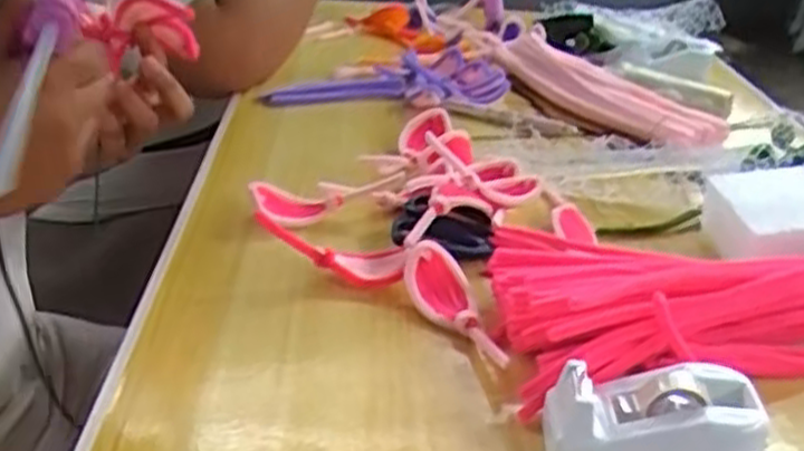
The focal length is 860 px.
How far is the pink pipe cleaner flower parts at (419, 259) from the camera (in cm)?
64.8
